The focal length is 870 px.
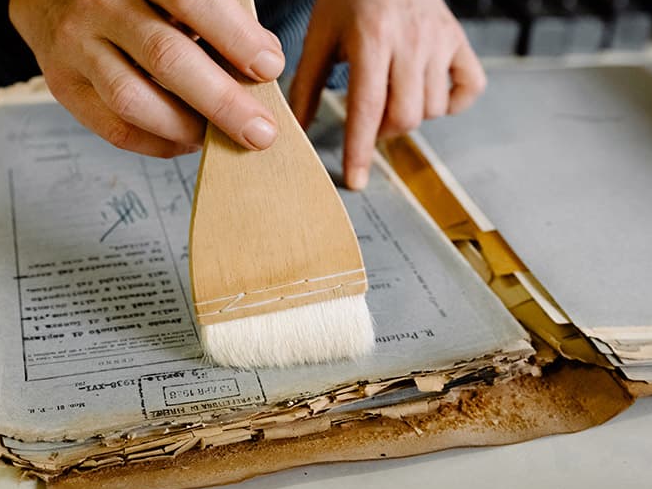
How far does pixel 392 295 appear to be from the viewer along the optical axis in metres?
0.53

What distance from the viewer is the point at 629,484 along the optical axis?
1.53ft

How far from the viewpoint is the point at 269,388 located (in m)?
0.46

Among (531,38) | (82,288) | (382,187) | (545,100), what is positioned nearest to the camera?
(82,288)

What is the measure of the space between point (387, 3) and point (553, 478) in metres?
0.36

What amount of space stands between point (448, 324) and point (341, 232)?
9 cm

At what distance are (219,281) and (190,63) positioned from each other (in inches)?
4.6

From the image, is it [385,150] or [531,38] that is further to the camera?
[531,38]

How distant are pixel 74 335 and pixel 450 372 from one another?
208 mm

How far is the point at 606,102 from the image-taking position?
2.52 ft

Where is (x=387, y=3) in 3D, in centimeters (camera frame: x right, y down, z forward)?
(5, -18, 65)

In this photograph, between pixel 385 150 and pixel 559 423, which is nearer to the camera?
pixel 559 423

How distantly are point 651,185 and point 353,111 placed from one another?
0.23 metres

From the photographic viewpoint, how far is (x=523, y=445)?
48 centimetres

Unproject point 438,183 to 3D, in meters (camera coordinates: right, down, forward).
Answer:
(0.08, -0.05, 0.65)

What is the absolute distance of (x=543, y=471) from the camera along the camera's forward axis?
1.54ft

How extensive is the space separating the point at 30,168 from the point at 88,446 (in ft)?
0.90

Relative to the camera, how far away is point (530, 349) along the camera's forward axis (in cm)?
50

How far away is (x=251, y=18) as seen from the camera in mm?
457

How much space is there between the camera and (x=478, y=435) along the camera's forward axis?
0.48 meters

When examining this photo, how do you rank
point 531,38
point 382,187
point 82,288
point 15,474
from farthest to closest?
point 531,38, point 382,187, point 82,288, point 15,474

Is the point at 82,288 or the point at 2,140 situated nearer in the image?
the point at 82,288

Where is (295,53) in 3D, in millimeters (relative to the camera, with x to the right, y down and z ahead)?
(-33, -203, 912)
